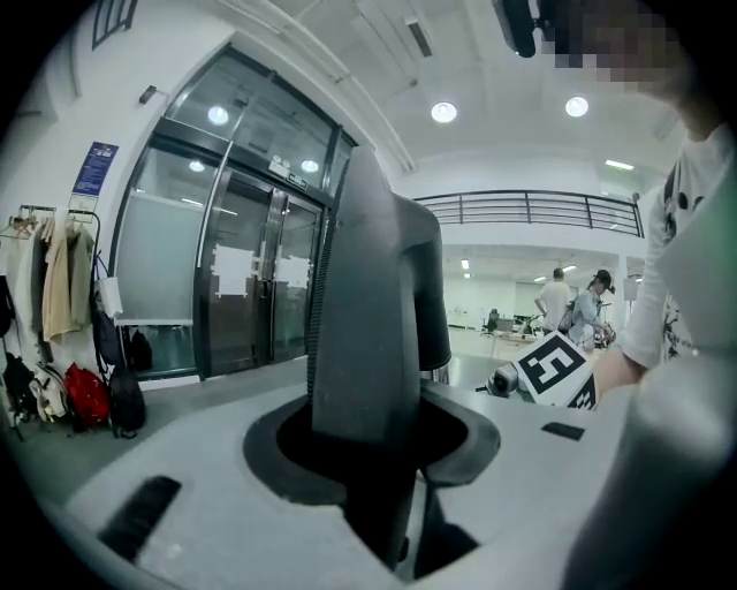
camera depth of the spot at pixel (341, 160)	3.08 metres
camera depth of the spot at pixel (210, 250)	1.49 metres
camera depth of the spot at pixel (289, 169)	2.08 metres
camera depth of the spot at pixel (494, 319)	5.88 metres
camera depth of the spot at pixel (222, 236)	1.58 metres
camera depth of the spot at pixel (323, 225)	2.82 metres
